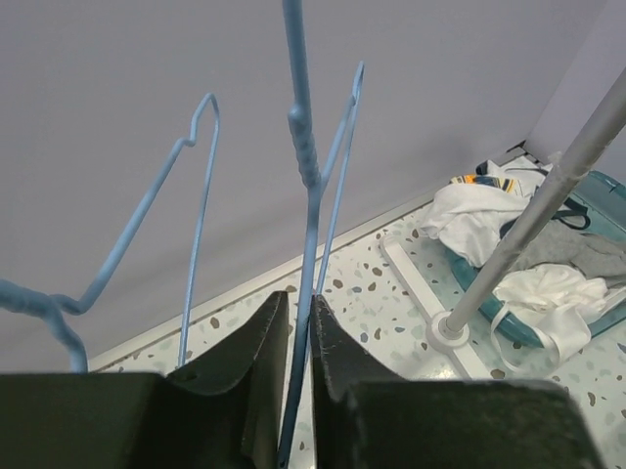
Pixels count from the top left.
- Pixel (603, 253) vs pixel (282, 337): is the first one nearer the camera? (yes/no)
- No.
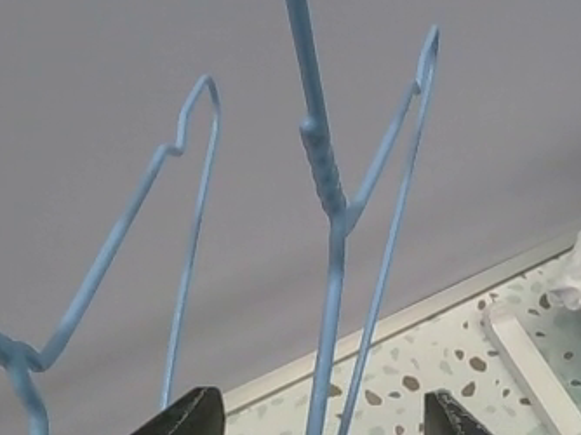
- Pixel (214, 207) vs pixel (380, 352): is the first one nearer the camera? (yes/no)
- Yes.
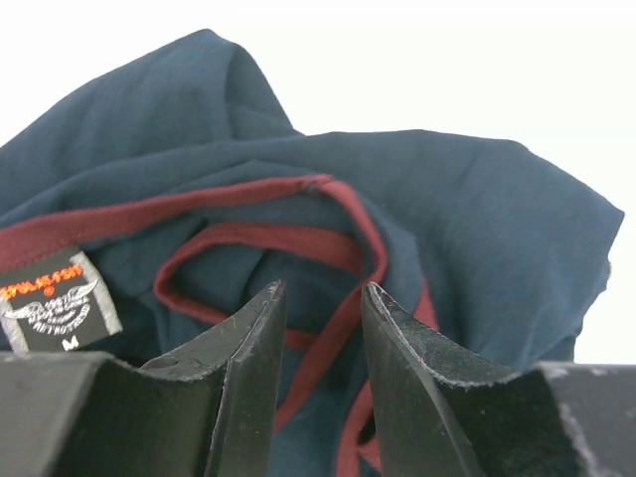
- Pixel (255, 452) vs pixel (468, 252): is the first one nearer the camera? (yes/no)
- Yes.
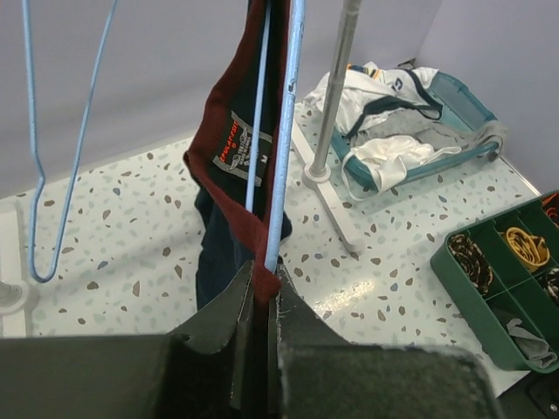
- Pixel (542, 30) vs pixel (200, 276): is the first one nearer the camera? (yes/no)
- No.
